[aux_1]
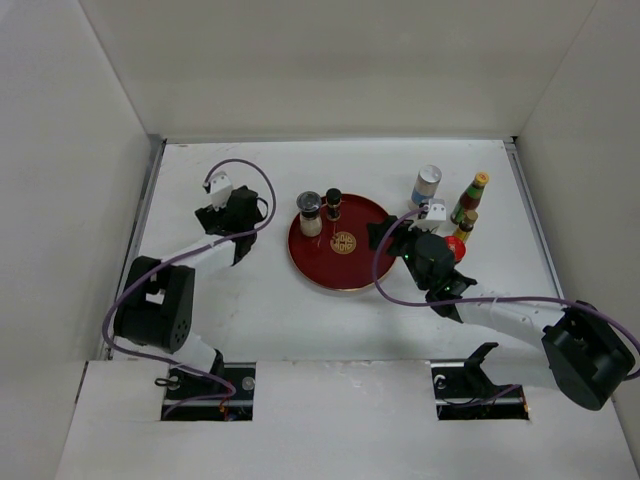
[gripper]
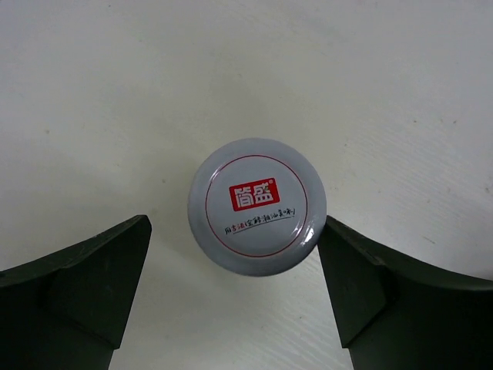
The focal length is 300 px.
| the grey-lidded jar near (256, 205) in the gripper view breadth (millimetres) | 61 |
